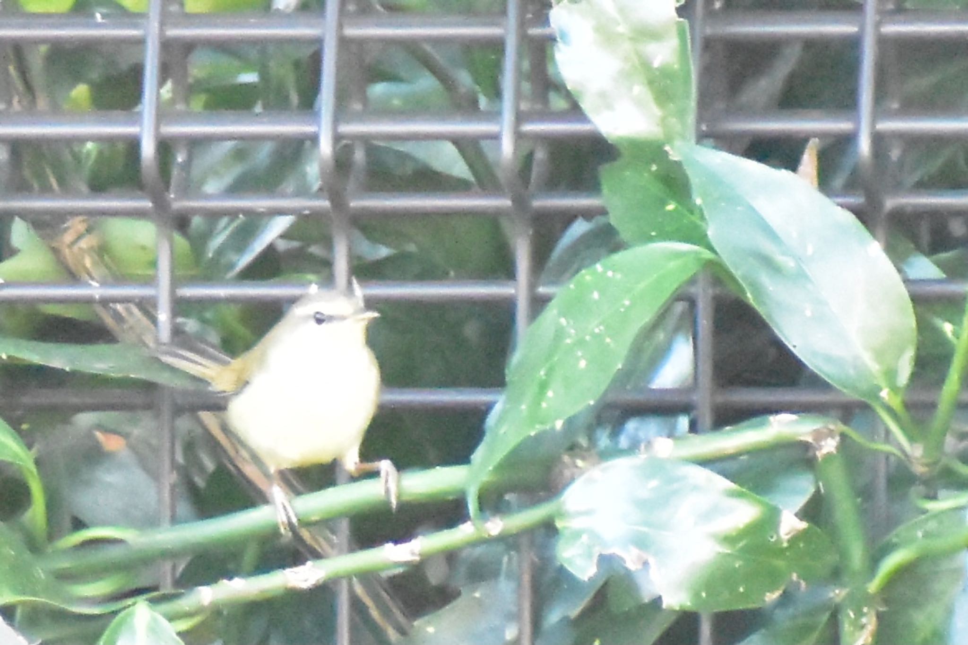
[request] Let me know the depth of the green leaf at x=688, y=534. [centimetres]
[reply] ~50.5 centimeters
[request] Camera distance of the spot at x=961, y=22? [centimetres]
[reply] ~53.6 centimeters
[request] At what distance from the camera does the green stem at x=372, y=498 appear? [centimetres]
[reply] ~53.2 centimeters
[request] How far into the scene is the spot at x=810, y=28, counting from the camera? [centimetres]
[reply] ~54.4 centimeters
